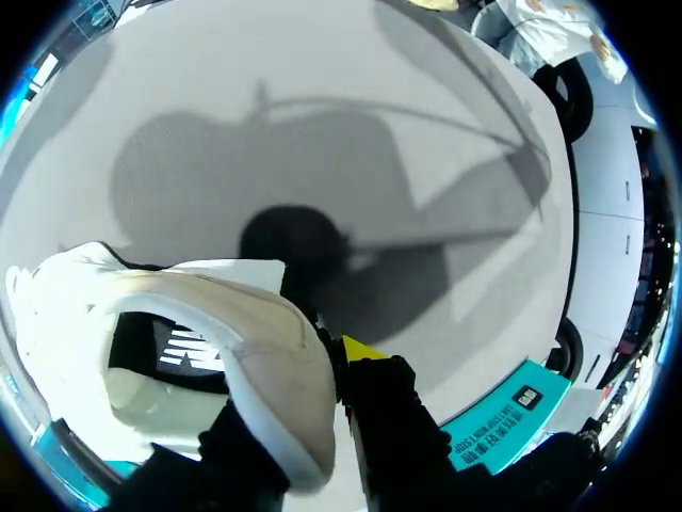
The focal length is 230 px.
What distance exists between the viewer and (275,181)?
14.1 centimetres

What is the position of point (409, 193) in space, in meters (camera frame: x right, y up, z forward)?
(0.061, 0.050, 0.170)

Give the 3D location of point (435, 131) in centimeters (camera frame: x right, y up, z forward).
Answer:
(9.3, 11.4, 17.0)

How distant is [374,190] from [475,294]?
0.542 feet

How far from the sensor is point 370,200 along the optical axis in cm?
16.2

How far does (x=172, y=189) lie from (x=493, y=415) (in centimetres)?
49.7

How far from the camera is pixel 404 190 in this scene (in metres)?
0.17

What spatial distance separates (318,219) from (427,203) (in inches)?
3.76

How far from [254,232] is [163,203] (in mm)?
71

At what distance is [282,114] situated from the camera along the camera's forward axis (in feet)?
0.44

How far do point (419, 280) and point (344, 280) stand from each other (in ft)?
0.23

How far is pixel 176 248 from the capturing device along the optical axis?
127mm

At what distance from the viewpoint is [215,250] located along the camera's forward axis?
5.36 inches

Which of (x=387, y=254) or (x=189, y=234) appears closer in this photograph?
(x=189, y=234)

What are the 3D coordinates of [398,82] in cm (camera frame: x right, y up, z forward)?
(5.7, 15.5, 15.3)

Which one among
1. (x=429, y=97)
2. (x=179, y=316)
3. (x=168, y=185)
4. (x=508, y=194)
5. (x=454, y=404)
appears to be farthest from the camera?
(x=454, y=404)

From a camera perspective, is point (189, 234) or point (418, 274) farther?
point (418, 274)

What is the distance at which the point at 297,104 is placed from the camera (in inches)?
5.34

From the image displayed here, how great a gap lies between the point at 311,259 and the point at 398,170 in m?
0.10

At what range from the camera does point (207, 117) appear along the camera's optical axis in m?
0.12

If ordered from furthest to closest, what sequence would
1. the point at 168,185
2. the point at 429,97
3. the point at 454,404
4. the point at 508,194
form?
the point at 454,404
the point at 508,194
the point at 429,97
the point at 168,185

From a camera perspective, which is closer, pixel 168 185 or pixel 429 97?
pixel 168 185

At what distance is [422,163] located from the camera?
0.558ft
